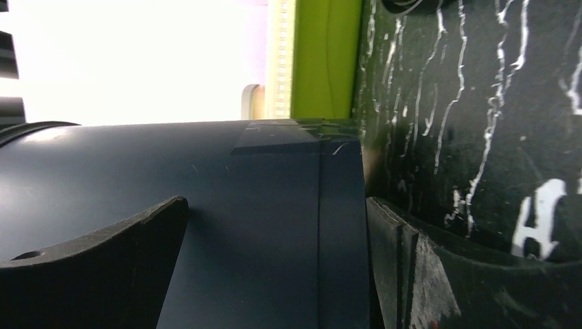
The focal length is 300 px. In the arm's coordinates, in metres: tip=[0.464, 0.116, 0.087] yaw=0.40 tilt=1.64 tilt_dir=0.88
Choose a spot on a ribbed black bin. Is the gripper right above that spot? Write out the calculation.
Ribbed black bin: at (108, 178)
Going straight down, the gripper lands at: (274, 201)
Error right in the image ≈ 0.006 m (measured in the arm's xy plane; from this camera angle, the point appears left of the landing spot)
Error up in the image ≈ 0.002 m
Image right, in the arm's axes = (cos(yaw), sin(yaw)) = (cos(0.40), sin(0.40)) = (0.921, 0.389)
Image up, in the arm's axes = (-sin(yaw), cos(yaw)) = (-0.389, 0.921)
Move = error right * image right + error up * image up = 0.006 * (0.921, 0.389) + 0.002 * (-0.389, 0.921) = (0.005, 0.004) m
Target = tip + move = (0.464, 0.116) + (0.005, 0.004) = (0.469, 0.120) m
Length of the move = sqrt(0.005^2 + 0.004^2) = 0.006 m
Lined up (within 0.02 m)? 0.006 < 0.02, so yes
